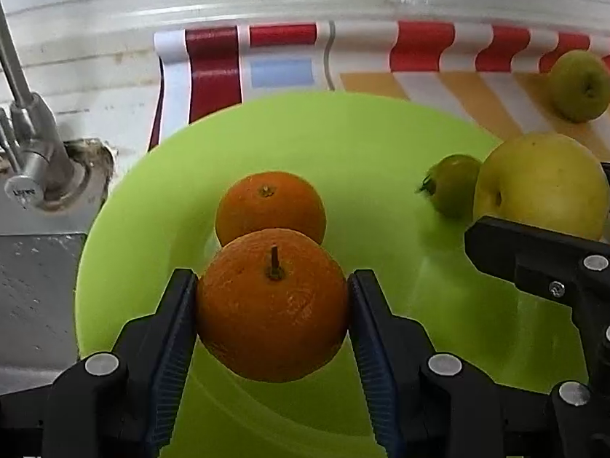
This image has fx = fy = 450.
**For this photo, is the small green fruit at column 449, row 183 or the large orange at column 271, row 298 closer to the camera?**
the large orange

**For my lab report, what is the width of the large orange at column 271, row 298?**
about 1.4 inches

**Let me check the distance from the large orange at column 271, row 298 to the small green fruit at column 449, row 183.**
about 4.9 inches

